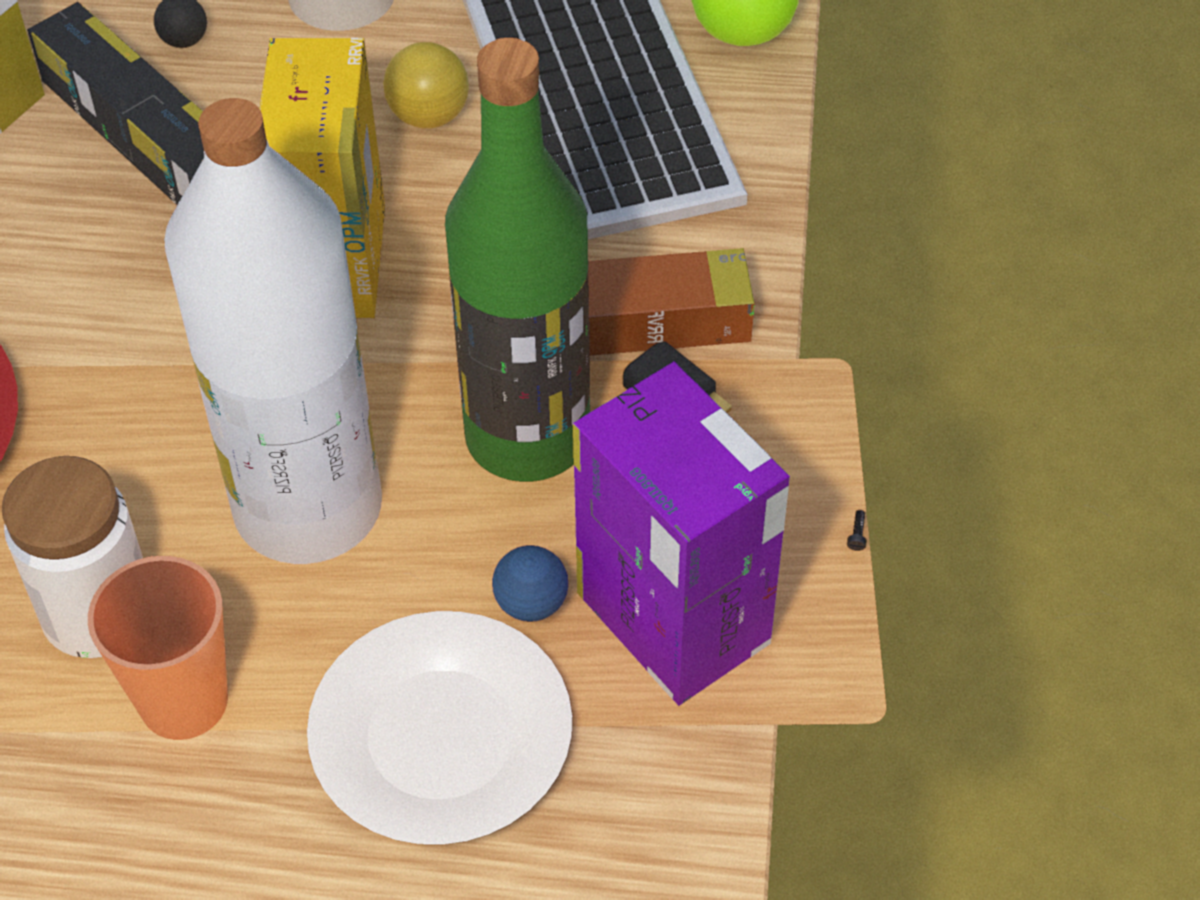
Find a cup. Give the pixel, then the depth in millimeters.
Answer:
(161, 630), 1156 millimeters

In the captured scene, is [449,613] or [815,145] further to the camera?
[815,145]

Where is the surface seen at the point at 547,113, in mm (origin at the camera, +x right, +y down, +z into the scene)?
(-35, -224, 1420)

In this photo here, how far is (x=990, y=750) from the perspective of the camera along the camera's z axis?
206.5 cm

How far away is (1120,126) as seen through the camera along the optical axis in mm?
2566

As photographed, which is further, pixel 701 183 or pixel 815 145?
pixel 815 145

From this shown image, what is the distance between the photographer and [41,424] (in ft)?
4.218

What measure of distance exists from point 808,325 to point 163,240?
3.716 ft

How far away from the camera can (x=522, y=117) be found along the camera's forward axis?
105.3cm

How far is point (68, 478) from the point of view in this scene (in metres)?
1.122

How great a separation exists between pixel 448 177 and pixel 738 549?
17.04 inches

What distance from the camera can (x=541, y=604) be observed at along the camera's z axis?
1174 mm

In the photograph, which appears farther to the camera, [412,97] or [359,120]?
[412,97]

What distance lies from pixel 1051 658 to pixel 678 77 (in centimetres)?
91.8

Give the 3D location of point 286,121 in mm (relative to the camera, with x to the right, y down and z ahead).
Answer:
(-181, -189, 1230)

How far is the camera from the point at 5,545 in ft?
4.048

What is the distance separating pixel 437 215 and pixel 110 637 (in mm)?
395

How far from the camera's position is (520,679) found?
116.7cm
